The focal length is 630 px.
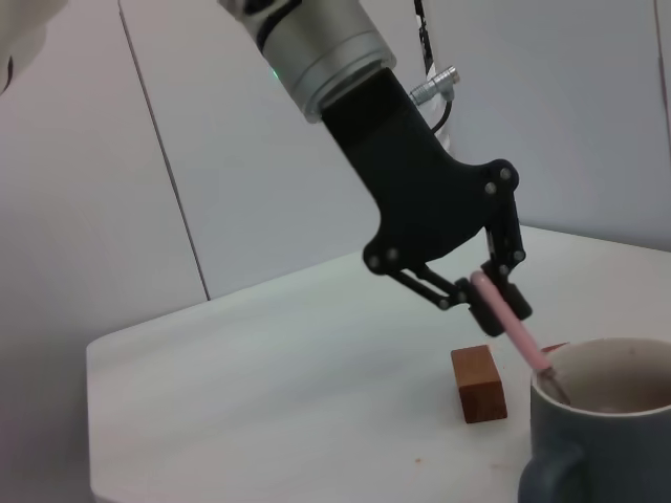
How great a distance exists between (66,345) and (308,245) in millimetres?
351

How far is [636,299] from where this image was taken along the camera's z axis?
0.590 m

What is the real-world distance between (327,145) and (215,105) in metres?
0.168

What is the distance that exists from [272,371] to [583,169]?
0.440 meters

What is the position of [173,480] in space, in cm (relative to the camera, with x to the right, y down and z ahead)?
(-12.4, 16.7, 47.0)

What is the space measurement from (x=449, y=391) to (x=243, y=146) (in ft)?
1.635

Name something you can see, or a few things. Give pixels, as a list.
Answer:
- spoon (516, 331)

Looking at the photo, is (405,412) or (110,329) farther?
(110,329)

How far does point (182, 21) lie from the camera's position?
0.812 meters

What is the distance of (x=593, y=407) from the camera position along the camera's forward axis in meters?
0.338

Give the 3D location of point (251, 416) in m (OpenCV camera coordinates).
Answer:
(-0.077, 0.138, 0.536)

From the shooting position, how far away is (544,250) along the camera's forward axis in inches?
30.63

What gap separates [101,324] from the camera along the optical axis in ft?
2.780

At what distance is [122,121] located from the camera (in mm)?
807

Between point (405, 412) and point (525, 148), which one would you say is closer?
point (405, 412)

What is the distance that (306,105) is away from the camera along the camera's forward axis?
0.342 m

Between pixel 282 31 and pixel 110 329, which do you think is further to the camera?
pixel 110 329

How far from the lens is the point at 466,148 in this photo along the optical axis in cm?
96.4
